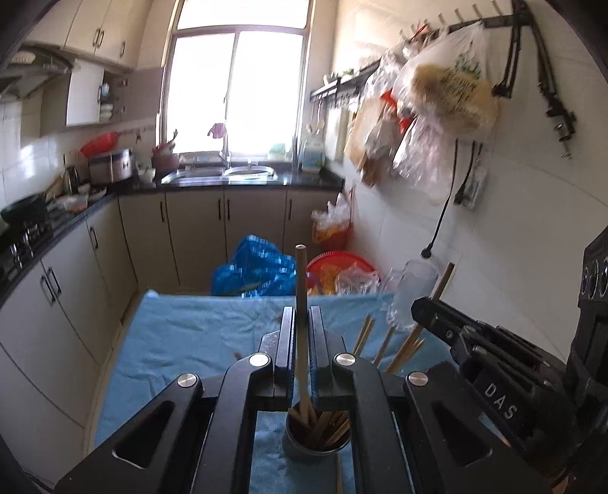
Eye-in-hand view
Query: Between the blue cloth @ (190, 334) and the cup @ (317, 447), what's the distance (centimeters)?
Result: 32.9 cm or so.
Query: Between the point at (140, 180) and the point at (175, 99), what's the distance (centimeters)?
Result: 77.1 cm or so.
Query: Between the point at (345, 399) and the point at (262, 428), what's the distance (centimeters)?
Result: 31.6 cm or so.
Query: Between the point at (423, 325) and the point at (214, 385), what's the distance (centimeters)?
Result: 13.0 cm or so.
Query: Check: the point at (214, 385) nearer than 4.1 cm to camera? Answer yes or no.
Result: no
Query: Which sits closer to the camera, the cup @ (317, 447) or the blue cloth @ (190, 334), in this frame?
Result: Should be the cup.
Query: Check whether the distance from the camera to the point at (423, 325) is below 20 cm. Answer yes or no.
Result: yes
